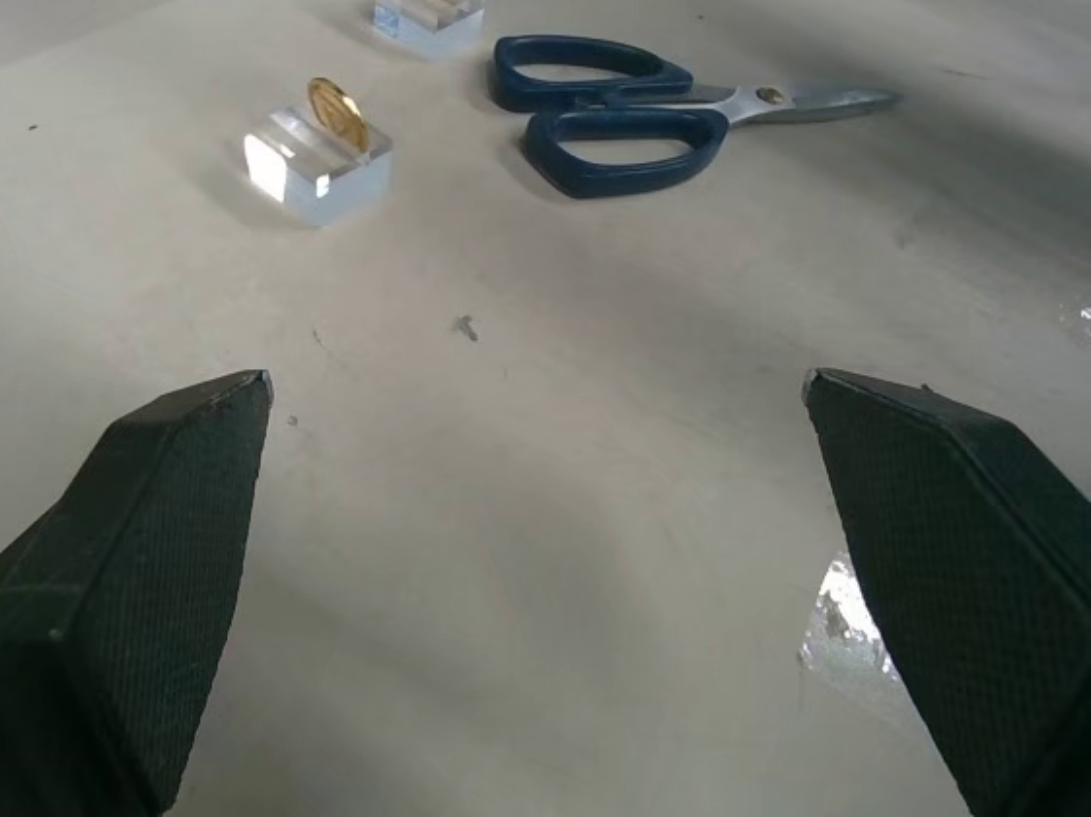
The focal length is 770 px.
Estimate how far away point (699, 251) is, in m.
0.24
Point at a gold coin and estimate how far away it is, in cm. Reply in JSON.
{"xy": [337, 111], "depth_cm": 21.8}
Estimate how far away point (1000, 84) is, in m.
0.34
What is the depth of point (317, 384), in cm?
18.4
